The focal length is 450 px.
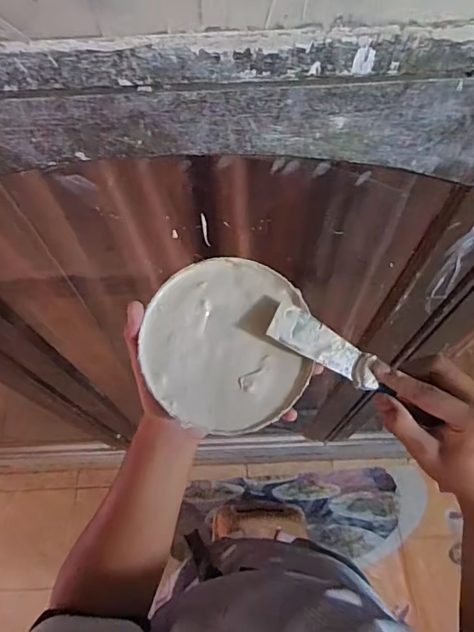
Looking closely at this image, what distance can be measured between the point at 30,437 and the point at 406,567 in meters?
1.660

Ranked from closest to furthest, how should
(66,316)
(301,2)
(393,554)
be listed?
(301,2) < (66,316) < (393,554)

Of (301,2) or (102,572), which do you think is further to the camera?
(102,572)

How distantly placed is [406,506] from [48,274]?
5.624 feet

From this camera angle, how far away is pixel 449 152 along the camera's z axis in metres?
0.403

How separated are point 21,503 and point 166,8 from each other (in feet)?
6.849

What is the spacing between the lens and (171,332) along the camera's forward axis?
0.391 m

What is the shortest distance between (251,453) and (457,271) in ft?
5.162

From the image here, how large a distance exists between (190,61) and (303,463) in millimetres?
1911

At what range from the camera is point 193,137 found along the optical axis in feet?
1.235

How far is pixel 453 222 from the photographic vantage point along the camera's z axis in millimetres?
494

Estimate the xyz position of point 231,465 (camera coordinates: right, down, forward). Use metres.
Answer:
(-0.026, 0.664, 2.006)

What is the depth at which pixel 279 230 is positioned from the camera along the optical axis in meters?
0.870

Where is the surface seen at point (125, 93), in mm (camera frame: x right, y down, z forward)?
(-83, -165, 336)

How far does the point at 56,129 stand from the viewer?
364 mm

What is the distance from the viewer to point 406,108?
0.358 m

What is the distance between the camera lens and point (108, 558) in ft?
1.402

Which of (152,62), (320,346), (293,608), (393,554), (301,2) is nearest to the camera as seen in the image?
(301,2)

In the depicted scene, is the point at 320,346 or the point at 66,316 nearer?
the point at 320,346

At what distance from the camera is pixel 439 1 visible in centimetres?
27.3

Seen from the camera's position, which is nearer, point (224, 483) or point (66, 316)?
point (66, 316)

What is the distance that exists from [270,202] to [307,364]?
51.6 centimetres

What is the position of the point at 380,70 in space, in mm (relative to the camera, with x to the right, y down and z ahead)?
(101, -173, 318)
